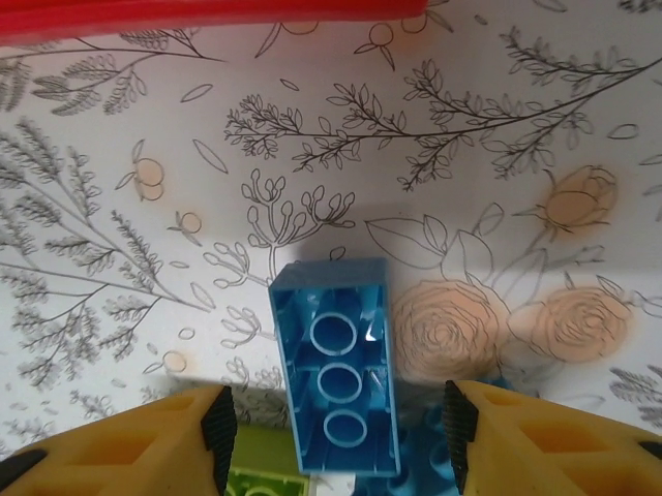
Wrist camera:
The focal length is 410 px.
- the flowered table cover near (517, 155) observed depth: 112 mm
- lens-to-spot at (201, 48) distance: 115 mm
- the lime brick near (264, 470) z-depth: 131 mm
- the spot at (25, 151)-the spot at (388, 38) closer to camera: the spot at (388, 38)
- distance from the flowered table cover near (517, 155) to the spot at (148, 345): 140 mm
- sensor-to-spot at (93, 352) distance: 153 mm
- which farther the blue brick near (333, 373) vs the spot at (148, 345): the spot at (148, 345)
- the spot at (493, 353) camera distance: 130 mm
